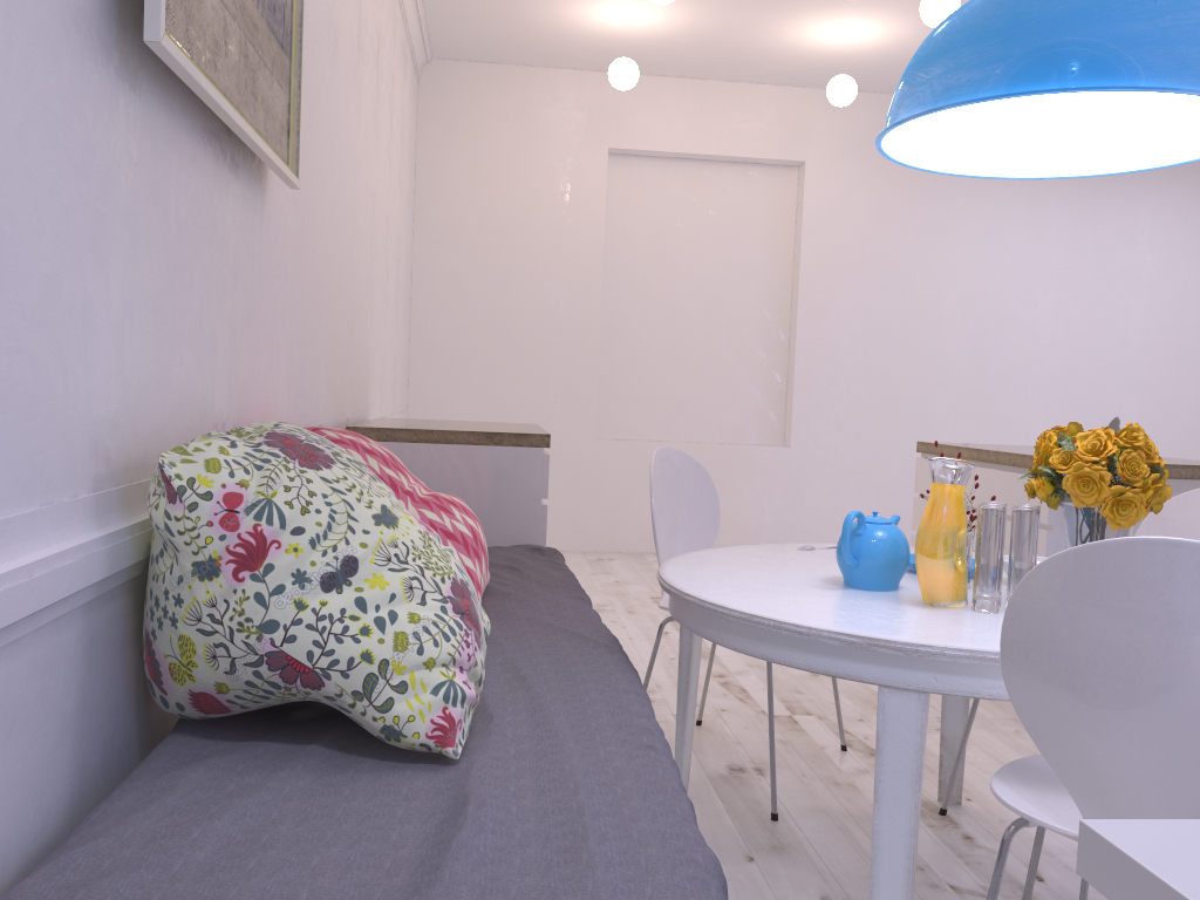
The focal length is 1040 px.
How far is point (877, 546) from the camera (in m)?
1.938
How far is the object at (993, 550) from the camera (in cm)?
184.1
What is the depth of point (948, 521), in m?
1.991
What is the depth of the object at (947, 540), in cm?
185.3
